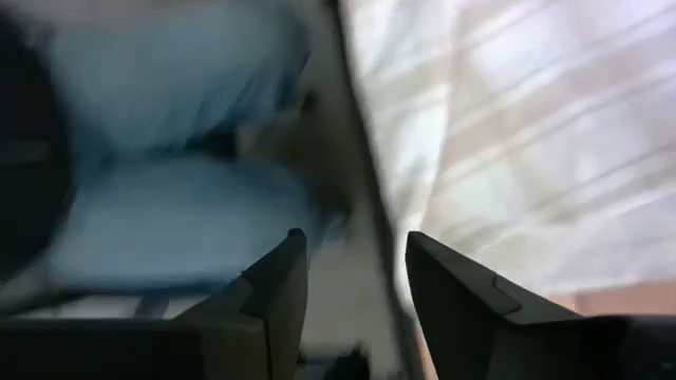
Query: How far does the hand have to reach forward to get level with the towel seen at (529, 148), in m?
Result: The towel seen at (529, 148) is 0.134 meters ahead.
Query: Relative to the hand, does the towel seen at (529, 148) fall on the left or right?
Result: My answer: right.
